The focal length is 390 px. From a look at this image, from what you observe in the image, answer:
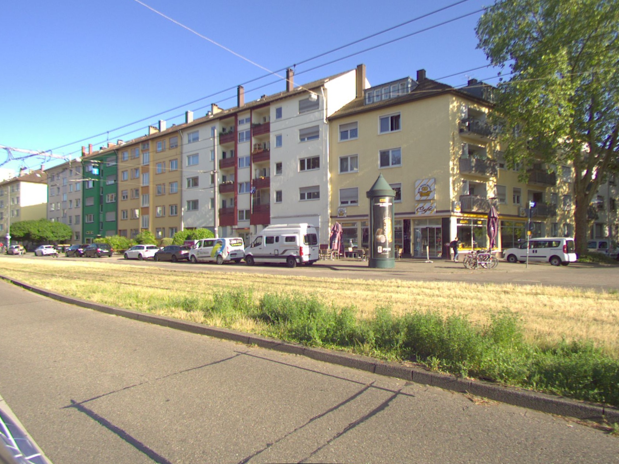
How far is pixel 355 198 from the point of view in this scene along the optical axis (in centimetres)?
3380

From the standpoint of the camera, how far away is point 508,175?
33387mm

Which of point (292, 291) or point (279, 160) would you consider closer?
point (292, 291)

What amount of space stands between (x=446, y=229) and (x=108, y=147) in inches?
2592

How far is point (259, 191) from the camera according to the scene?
4024cm

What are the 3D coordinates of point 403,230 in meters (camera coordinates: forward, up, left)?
(30.96, 0.15, -7.53)

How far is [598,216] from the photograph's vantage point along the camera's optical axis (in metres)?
41.5

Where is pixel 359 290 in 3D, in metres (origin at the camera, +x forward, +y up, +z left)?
(11.28, -1.66, -1.47)

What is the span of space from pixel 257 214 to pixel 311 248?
53.3ft

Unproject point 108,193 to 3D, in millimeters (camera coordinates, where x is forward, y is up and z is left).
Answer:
(60366, 5934, 31546)

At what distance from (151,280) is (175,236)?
97.5ft

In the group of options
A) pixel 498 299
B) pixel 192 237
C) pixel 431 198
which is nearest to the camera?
pixel 498 299

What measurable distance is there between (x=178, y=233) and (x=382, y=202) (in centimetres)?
3395

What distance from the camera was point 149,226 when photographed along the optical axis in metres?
52.4

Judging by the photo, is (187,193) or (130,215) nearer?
(187,193)

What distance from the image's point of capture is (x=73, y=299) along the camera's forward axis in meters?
9.76

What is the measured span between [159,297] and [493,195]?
97.6 feet

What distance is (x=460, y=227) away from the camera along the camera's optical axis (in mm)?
33009

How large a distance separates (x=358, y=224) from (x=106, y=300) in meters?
25.9

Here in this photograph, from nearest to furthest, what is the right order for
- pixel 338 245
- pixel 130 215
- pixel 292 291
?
1. pixel 292 291
2. pixel 338 245
3. pixel 130 215

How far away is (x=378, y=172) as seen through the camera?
32.4 meters

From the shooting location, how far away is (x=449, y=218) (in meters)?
28.7

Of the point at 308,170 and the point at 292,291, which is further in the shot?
the point at 308,170
